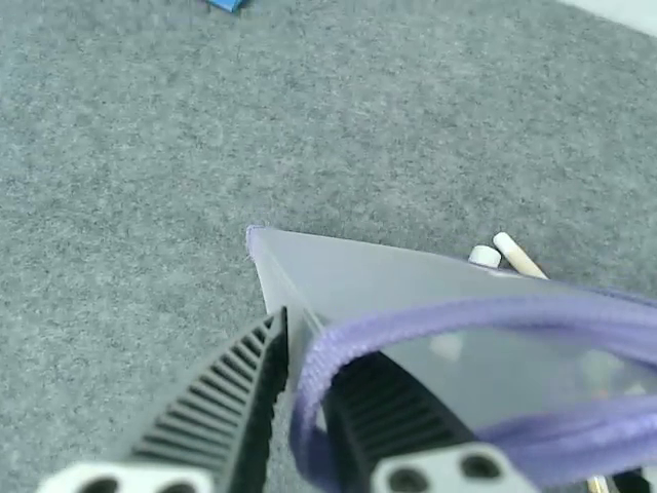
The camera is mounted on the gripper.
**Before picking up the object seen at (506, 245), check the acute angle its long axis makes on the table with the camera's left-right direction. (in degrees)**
52

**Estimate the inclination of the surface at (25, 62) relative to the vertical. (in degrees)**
90

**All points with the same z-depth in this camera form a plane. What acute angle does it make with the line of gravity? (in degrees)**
71

